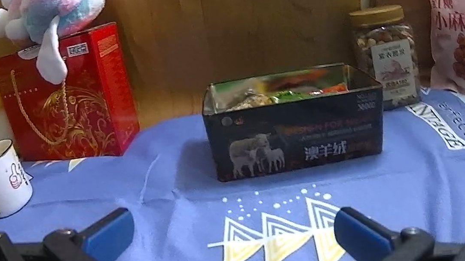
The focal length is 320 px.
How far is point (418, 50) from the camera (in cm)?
50.7
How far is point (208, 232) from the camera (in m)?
0.295
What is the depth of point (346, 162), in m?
0.360
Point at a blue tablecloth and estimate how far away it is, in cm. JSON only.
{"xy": [445, 185], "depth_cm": 26.8}
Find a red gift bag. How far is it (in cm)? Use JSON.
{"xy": [71, 95], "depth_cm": 43.2}
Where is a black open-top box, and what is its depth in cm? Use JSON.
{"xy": [295, 133], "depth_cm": 34.5}
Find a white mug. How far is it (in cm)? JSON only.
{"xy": [0, 180], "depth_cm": 34.1}
